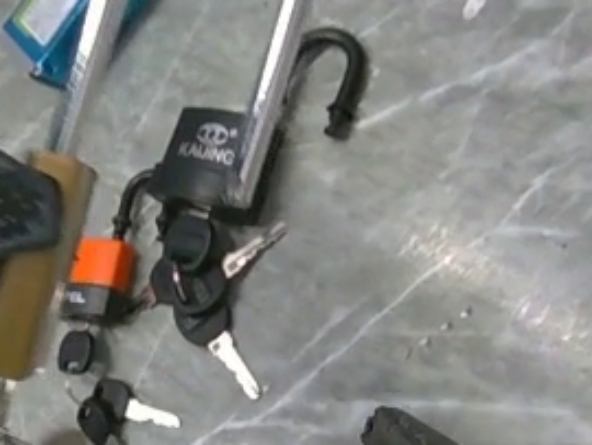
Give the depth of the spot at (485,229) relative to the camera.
It's roughly 14 inches from the lens.
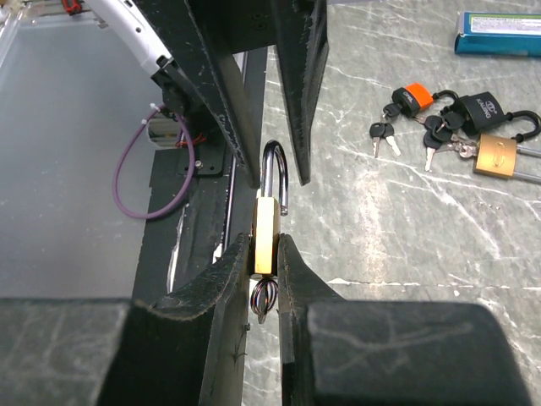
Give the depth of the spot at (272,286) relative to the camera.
It's roughly 5 inches from the lens.
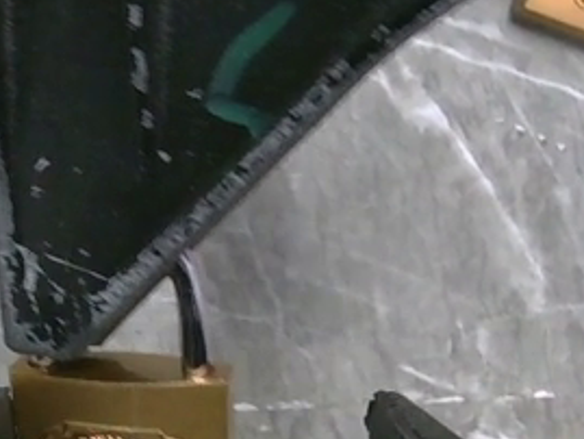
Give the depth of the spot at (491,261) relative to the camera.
It's roughly 14 inches from the lens.
